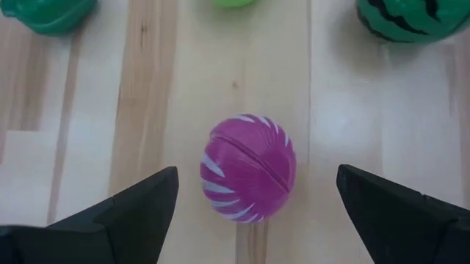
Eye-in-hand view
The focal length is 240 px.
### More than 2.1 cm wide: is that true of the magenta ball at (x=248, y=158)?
Yes

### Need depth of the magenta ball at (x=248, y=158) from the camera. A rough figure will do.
Approximately 11 cm

